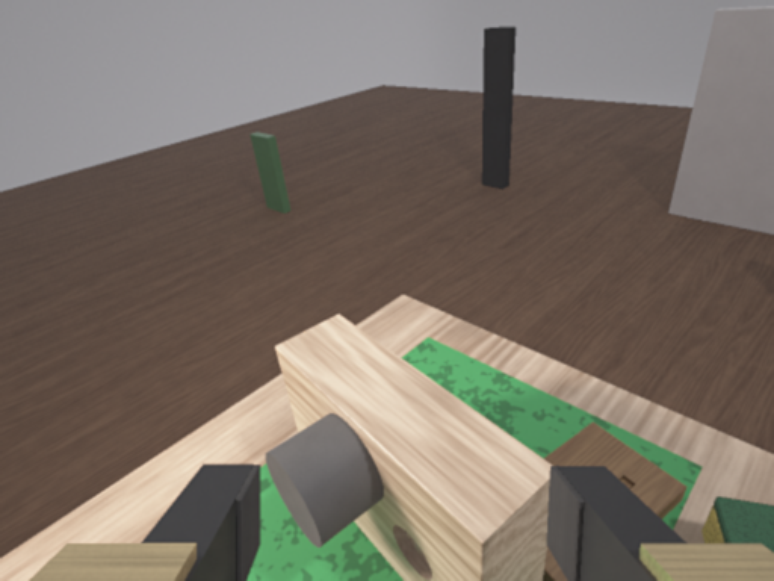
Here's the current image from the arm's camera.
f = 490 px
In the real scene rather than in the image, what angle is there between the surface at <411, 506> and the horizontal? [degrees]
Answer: 90°
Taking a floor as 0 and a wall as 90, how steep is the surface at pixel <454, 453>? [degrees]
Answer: 0°
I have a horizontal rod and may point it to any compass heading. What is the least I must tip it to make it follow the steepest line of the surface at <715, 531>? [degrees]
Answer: 89°
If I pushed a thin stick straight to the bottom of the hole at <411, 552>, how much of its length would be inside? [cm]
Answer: 0.7cm
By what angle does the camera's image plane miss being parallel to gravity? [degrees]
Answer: 32°
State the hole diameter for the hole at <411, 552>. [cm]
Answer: 2.9cm
